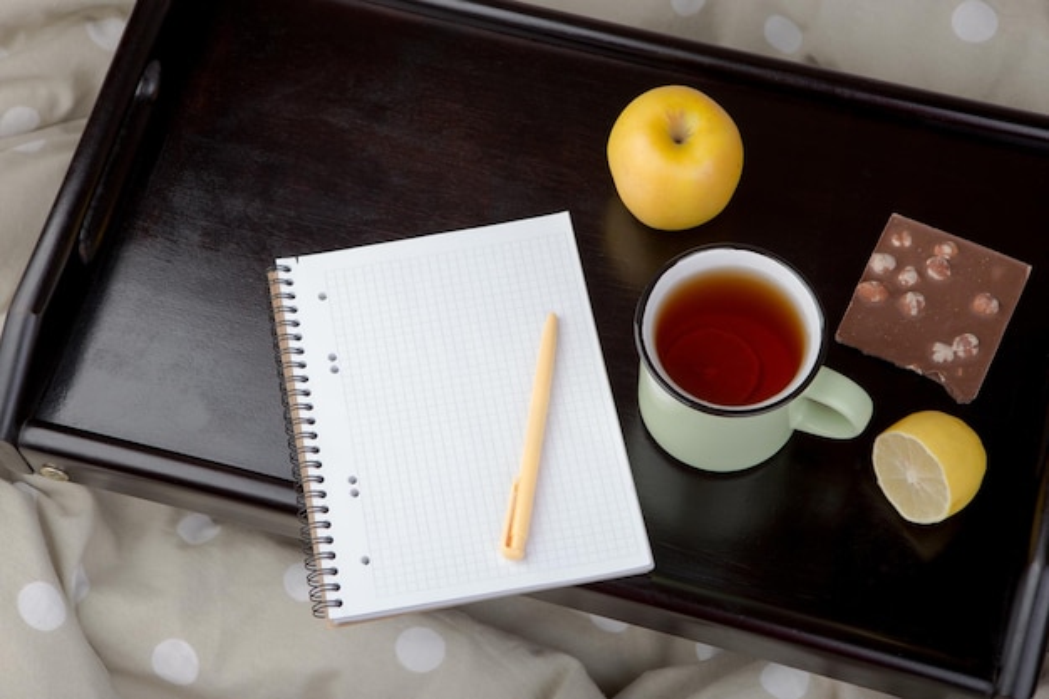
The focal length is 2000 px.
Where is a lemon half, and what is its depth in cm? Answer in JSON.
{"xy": [929, 465], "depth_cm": 107.3}
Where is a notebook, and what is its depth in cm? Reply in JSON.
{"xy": [448, 418], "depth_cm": 110.9}
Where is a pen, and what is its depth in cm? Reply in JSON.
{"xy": [532, 448], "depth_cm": 108.9}
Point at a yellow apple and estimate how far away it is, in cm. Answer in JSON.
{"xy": [674, 158], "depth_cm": 111.4}
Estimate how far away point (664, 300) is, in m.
1.06
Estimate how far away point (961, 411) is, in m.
1.12
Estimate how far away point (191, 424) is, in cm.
113.0
